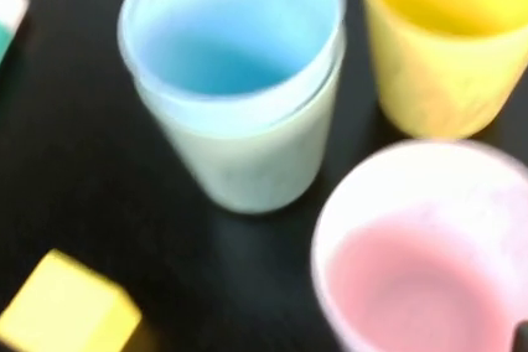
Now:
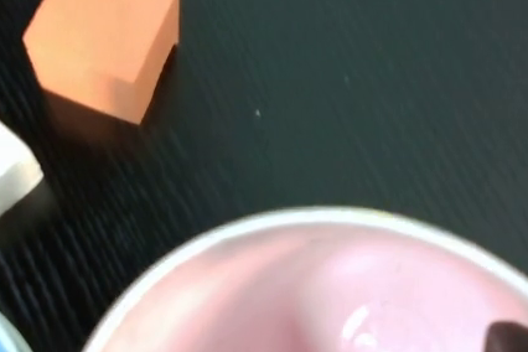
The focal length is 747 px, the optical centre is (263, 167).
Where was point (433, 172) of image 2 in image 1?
out of view
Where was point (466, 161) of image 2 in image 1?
out of view
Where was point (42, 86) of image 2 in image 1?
out of view
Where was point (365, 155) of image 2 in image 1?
out of view
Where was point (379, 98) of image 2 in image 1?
out of view
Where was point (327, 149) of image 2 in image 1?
out of view
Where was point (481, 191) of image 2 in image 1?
out of view
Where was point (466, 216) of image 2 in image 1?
out of view
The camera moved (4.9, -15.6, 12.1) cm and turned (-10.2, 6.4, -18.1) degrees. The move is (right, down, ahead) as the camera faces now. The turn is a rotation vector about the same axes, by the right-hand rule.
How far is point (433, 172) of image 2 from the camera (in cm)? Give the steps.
Same point in image 1: out of view, so can't triangulate
Depth by eye ≈ 27.1 cm
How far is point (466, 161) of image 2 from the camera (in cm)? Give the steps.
Same point in image 1: out of view, so can't triangulate
Depth by eye ≈ 27.4 cm
